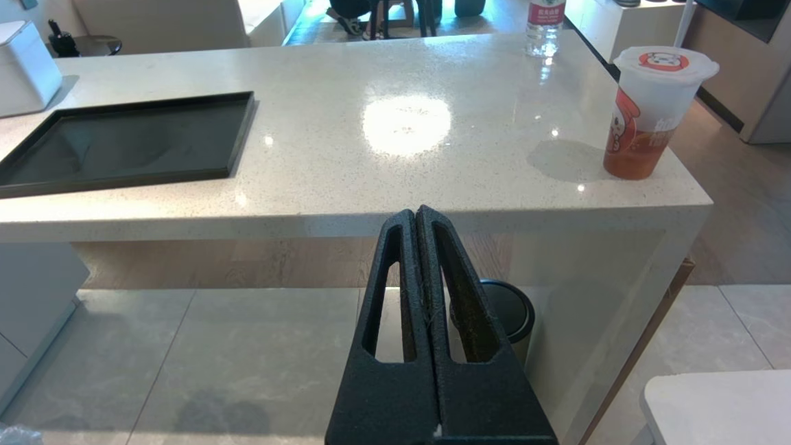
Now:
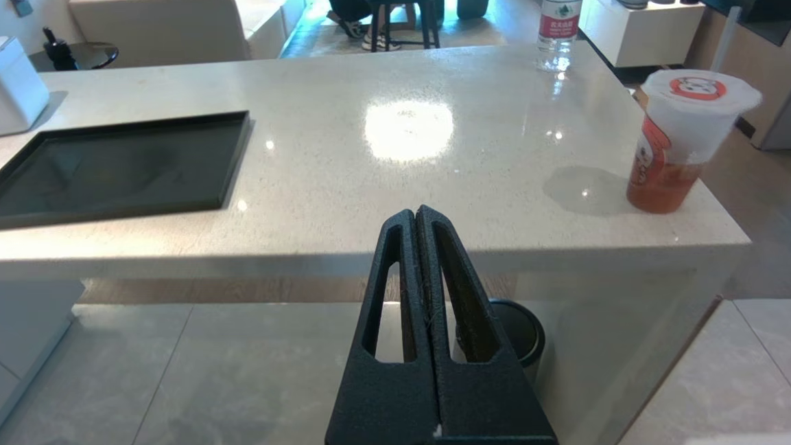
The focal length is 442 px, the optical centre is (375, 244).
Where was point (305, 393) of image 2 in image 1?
[304, 373]
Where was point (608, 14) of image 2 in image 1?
[602, 11]
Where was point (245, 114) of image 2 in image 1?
[250, 94]
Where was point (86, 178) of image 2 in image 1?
[101, 151]
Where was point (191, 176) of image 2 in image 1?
[199, 149]
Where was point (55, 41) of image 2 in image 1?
[60, 33]
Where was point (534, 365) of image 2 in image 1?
[525, 341]
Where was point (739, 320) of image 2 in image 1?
[724, 304]
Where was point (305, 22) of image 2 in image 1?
[305, 19]
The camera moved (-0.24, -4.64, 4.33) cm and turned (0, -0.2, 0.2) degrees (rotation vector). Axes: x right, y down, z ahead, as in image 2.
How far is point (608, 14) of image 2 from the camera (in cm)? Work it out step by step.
Same point in image 1: (602, 11)
Lens distortion: small
Without the rotation = (602, 11) rotated by (0, 0.2, -0.2) degrees = (603, 10)
Shift in x = 603 - 608 = -5 px, too small to triangulate
Estimated depth ≈ 252.1 cm
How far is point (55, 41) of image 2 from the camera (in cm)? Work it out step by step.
Same point in image 1: (60, 33)
Lens distortion: small
Without the rotation = (60, 33) rotated by (0, 0.2, -0.2) degrees = (62, 35)
Shift in x = 62 - 55 = 7 px, too small to triangulate
Estimated depth ≈ 178.7 cm
